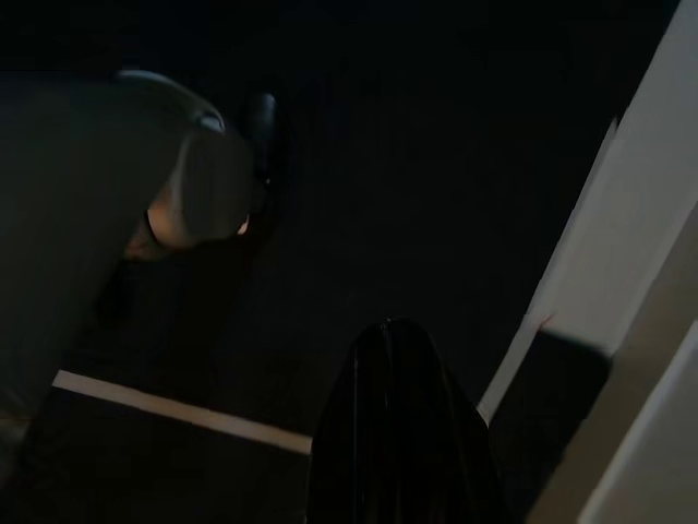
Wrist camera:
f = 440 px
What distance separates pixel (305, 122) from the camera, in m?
0.580 m

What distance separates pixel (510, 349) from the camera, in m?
0.653 m

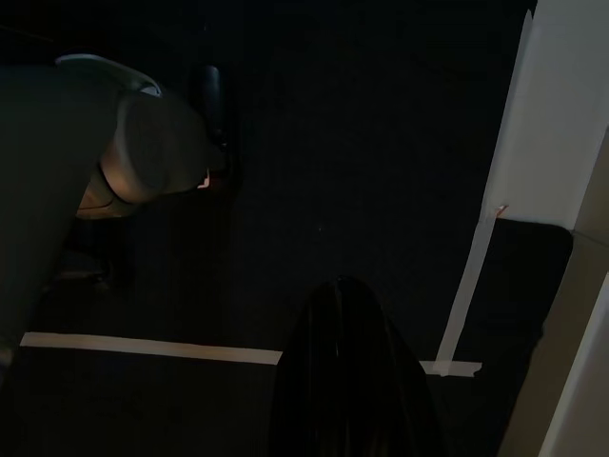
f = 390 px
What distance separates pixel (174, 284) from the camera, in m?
0.637 m

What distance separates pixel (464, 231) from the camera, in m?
0.625 m

